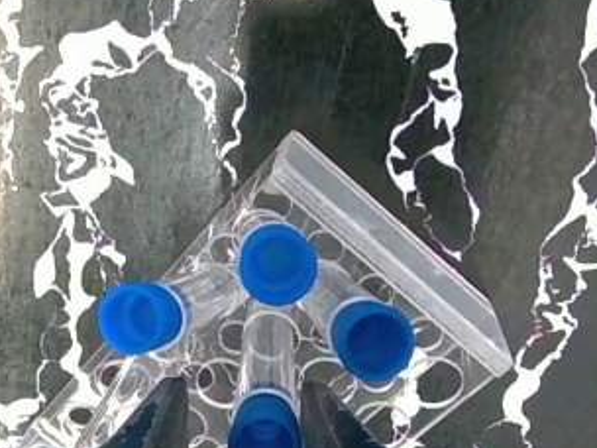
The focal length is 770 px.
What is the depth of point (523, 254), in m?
0.211
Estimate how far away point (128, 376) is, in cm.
23.9
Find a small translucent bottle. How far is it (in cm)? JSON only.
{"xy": [368, 331], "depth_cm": 12.8}
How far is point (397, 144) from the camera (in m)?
0.203
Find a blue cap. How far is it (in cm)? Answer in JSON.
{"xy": [275, 256], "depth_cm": 12.3}
